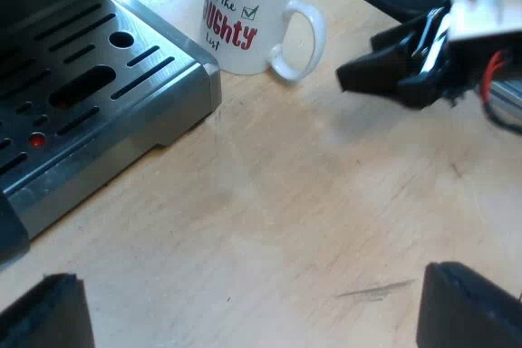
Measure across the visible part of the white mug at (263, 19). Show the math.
Real span ≈ 10.7 cm
Endpoints: (203, 19), (323, 19)
Span in the image = 323 − 203 = 120 px
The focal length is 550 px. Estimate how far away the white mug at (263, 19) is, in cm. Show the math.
Depth = focal length × real span ÷ span in the image = 550 × 10.7 ÷ 120 = 49.0 cm
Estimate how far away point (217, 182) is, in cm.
43.9
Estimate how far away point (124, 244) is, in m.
0.390
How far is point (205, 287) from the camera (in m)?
0.385
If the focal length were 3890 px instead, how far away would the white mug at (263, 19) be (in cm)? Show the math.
Depth = focal length × real span ÷ span in the image = 3890 × 10.7 ÷ 120 = 346.9 cm
